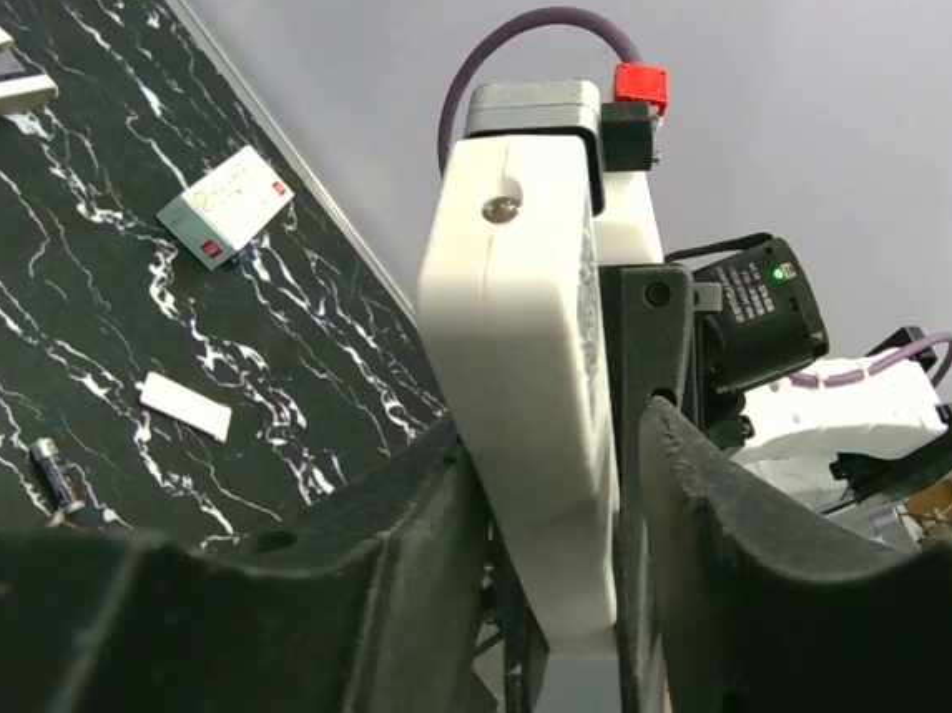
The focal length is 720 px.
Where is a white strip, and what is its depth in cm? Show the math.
Pixel: (176, 401)
Opposite edges: (144, 386), (228, 426)
Apparent span = sqrt((228 - 144)^2 + (426 - 386)^2) = 93 px
Actual span ≈ 5.9 cm
Distance from the camera = focal length * actual span / apparent span = 720 * 5.9 / 93 = 45.7 cm
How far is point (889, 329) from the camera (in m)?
0.771
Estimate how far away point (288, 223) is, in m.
0.659
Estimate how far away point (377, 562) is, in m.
0.065
